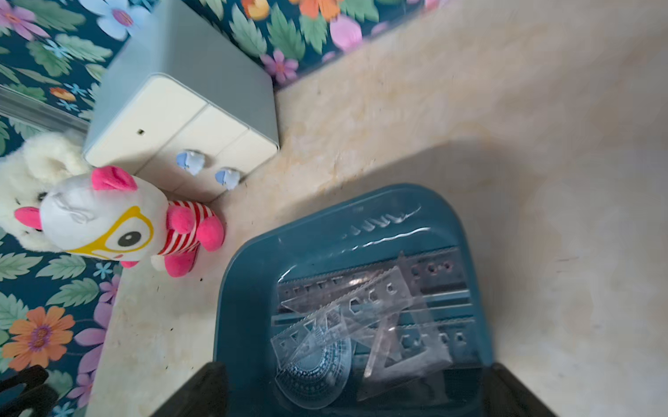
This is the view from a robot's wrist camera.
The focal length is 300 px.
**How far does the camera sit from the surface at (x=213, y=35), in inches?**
~15.6 in

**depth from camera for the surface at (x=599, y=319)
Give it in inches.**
~7.0 in

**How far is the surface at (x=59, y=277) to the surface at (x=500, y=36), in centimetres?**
~82.5 cm

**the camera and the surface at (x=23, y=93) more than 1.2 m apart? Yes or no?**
no

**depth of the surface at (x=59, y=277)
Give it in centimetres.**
~61.3 cm

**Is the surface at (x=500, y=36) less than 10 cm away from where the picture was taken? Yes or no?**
no

